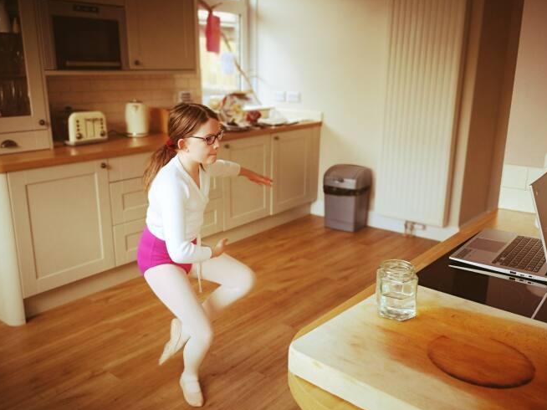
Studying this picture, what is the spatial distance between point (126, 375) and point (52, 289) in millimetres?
906

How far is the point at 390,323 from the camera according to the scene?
1145 mm

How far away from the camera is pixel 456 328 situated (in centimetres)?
113

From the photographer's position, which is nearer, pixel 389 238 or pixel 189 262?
pixel 189 262

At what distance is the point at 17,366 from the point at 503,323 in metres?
2.19

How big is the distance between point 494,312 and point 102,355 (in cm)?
195

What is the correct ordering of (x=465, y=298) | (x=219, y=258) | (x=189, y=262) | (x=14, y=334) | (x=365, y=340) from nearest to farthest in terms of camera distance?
(x=365, y=340)
(x=465, y=298)
(x=189, y=262)
(x=219, y=258)
(x=14, y=334)

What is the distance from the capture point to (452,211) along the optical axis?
422cm

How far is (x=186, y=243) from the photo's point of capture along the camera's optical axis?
1.82 metres

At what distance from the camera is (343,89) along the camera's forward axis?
452 centimetres

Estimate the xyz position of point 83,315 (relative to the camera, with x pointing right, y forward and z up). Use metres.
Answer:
(-1.08, 2.92, -0.63)

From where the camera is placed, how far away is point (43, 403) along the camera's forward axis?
7.08 ft

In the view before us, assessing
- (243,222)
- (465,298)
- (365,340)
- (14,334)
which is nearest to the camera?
(365,340)

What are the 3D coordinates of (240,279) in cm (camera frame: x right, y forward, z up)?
(-14, 219, -32)

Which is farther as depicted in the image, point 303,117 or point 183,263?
point 303,117

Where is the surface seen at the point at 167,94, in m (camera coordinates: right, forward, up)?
(-0.86, 4.20, 0.89)

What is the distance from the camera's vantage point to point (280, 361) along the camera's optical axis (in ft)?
8.16

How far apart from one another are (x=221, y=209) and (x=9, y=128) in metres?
1.59

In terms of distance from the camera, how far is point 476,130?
13.5ft

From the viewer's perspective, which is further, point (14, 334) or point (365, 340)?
point (14, 334)

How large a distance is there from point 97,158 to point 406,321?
2.29 metres

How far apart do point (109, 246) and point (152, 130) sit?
1.15 meters

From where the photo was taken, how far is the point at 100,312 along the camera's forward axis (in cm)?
296
